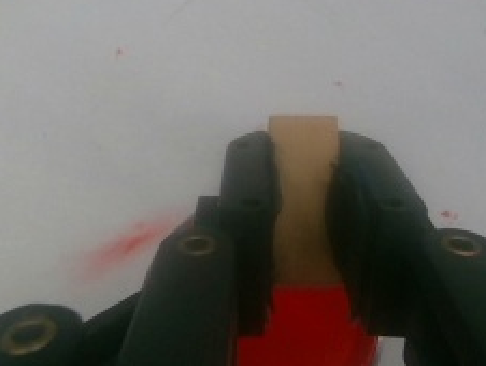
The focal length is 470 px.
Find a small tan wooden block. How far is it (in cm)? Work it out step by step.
Pixel: (304, 134)
Edges: (304, 116), (306, 282)
Size in the image = √((306 − 304)² + (282 − 116)²) = 166 px
Actual size ≈ 3.7 cm
Distance from the camera = focal length × actual size / size in the image = 470 × 3.7 / 166 = 10.5 cm
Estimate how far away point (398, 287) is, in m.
0.079
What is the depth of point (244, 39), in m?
0.225
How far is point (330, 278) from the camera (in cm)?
9.7
